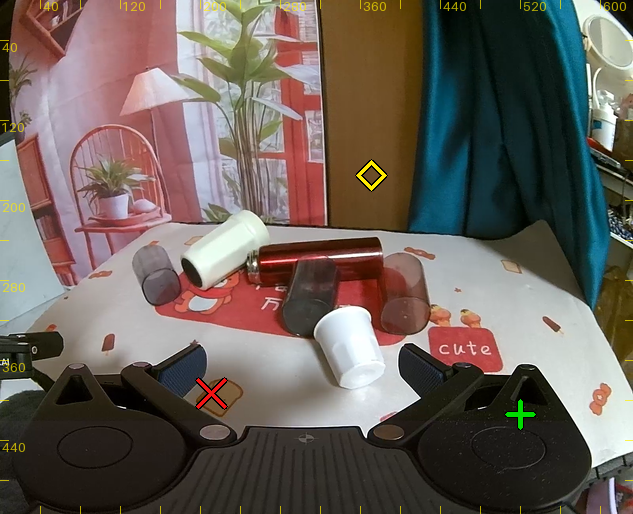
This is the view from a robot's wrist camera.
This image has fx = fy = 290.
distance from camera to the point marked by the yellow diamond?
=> 675 mm
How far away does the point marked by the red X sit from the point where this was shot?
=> 294 mm
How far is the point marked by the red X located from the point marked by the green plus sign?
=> 303 mm
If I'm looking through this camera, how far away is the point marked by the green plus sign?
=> 49 mm
